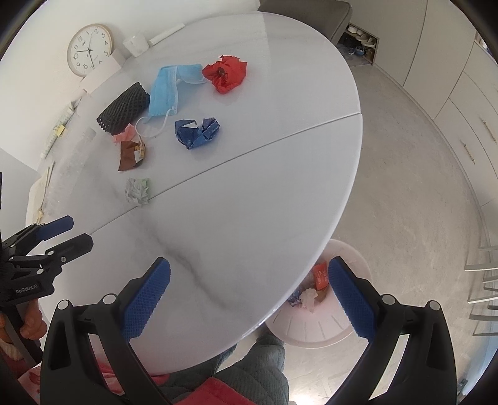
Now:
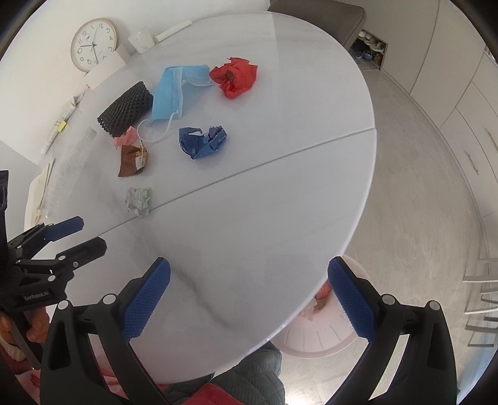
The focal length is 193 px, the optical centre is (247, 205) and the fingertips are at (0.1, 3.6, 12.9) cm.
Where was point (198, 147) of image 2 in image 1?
[193, 137]
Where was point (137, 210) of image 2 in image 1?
[136, 199]
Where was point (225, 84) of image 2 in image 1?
[217, 80]
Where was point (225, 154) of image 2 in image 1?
[219, 144]
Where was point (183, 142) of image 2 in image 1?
[178, 133]
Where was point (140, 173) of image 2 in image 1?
[139, 166]
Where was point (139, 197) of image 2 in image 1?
[138, 187]
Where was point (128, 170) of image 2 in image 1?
[127, 164]
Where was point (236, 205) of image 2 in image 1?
[230, 189]
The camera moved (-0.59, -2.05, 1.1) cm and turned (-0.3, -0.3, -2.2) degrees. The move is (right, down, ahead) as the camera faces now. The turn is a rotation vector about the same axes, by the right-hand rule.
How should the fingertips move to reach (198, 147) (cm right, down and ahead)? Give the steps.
In image 1: (193, 137)
Lens distortion: too large to triangulate
Depth ≈ 21.7 cm
Right of the camera ≈ -5.9 cm
Down from the camera ≈ -7.0 cm
From the fingertips = (right, down, depth) − fingertips = (-5.9, -7.0, 21.7) − (0.1, 3.6, 12.9) = (-6.0, -10.6, 8.8) cm
Is that point where the fingertips would close? no
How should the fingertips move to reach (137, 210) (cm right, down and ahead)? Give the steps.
In image 1: (136, 199)
Lens distortion: too large to triangulate
Depth ≈ 21.0 cm
Right of the camera ≈ -13.7 cm
Down from the camera ≈ 0.6 cm
From the fingertips = (right, down, depth) − fingertips = (-13.7, 0.6, 21.0) − (0.1, 3.6, 12.9) = (-13.8, -3.0, 8.1) cm
Is that point where the fingertips would close? no
